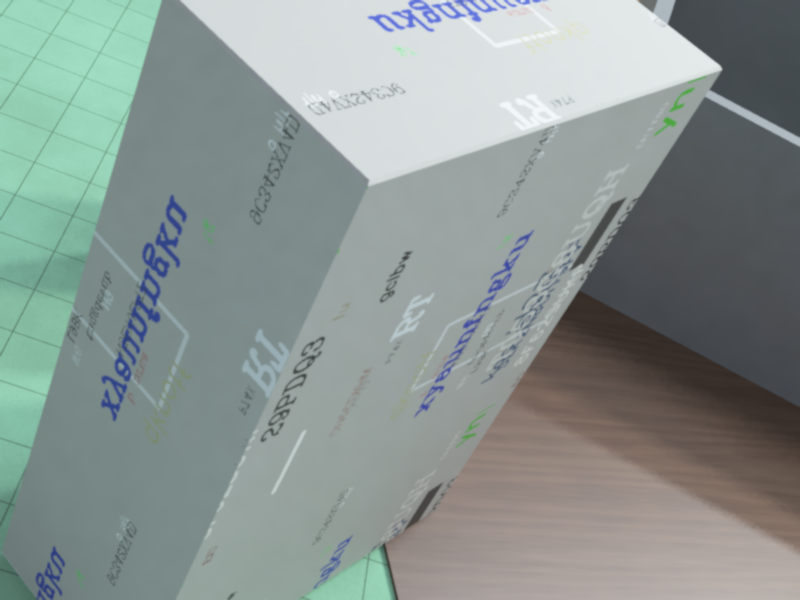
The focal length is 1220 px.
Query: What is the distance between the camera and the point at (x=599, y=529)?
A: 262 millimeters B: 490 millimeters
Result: B
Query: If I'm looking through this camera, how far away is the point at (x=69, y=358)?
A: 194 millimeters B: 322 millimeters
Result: B
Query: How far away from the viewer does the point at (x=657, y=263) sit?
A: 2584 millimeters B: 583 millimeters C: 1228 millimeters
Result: B
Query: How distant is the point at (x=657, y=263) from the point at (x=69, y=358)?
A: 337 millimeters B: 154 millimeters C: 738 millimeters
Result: A
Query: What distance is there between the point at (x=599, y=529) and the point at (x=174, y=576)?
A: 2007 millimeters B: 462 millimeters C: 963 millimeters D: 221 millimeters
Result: D
